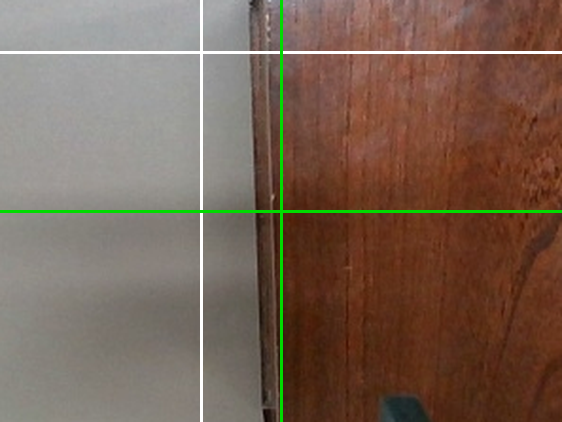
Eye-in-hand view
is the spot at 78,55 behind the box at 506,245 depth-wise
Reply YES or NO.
YES
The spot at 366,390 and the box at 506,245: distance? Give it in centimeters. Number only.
10.4
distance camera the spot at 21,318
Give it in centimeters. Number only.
58.5
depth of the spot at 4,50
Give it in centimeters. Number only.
53.4
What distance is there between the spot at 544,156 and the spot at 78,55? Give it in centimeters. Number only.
34.0
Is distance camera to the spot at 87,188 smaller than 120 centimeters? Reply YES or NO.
YES
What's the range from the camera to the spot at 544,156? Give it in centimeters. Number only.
37.6
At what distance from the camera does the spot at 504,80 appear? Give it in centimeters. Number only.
36.5
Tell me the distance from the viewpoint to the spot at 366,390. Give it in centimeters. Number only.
39.8
